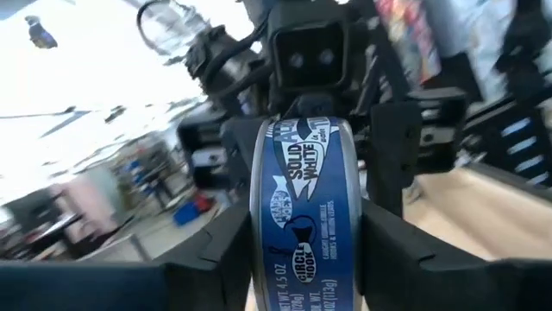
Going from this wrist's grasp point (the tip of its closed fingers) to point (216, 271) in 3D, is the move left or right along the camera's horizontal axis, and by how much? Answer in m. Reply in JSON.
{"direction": "left", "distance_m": 0.022}

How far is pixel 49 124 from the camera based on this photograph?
12.604 ft

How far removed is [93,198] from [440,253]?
519.0cm

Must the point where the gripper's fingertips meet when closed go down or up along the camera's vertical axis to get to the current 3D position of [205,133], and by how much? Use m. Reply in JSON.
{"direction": "up", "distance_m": 0.035}

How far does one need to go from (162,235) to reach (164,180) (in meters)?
1.065

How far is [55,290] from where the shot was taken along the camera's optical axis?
0.116 feet

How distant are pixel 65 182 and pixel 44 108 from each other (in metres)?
1.094

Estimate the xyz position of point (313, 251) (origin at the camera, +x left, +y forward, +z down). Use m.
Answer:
(-0.011, 0.083, 0.028)

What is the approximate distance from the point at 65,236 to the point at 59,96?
1885mm

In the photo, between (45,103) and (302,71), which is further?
(45,103)

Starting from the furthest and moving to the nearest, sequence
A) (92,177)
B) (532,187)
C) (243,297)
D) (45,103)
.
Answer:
(92,177)
(45,103)
(532,187)
(243,297)

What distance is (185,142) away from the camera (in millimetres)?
184

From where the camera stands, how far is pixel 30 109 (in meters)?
3.632

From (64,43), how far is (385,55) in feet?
14.044

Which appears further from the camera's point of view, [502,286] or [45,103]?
[45,103]

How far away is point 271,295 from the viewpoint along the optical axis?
87mm

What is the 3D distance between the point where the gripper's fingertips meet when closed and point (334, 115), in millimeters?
89

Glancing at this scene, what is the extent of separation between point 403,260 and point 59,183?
5088 mm

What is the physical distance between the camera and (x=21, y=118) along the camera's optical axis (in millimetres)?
3594

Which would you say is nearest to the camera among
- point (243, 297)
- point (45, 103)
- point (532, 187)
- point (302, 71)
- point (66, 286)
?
point (66, 286)

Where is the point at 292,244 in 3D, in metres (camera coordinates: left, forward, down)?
(-0.005, 0.084, 0.026)

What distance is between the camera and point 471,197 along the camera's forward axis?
41.1 centimetres

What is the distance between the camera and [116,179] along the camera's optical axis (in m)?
4.841

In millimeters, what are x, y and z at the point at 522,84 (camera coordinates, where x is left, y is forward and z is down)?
(-508, 574, -153)

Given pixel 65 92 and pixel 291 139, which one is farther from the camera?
pixel 65 92

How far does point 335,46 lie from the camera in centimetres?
16.7

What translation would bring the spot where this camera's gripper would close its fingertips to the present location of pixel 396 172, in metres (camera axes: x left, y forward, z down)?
(-0.056, 0.046, -0.011)
